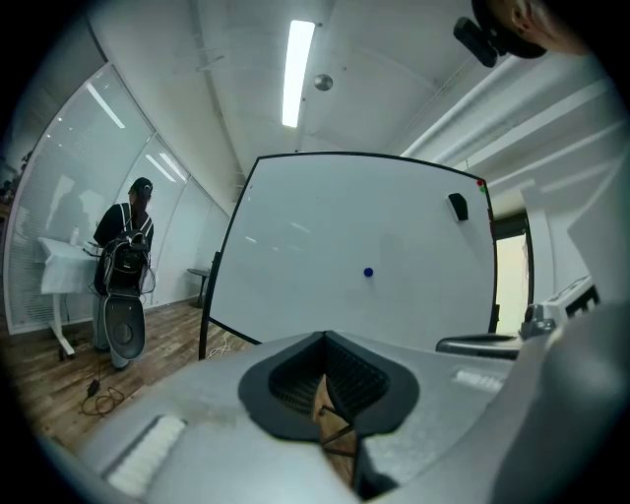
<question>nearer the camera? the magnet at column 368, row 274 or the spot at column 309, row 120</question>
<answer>That would be the magnet at column 368, row 274.</answer>
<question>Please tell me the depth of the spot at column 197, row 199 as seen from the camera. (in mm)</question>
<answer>That's 2305 millimeters.</answer>
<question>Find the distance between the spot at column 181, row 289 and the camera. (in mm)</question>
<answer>I'd estimate 2379 millimeters.</answer>
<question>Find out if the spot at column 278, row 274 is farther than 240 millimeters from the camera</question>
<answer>yes</answer>
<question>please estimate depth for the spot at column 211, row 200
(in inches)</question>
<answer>The camera is 106.4 inches from the spot at column 211, row 200.</answer>
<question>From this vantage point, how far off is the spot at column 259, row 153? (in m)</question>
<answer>The spot at column 259, row 153 sits about 2.608 meters away.</answer>
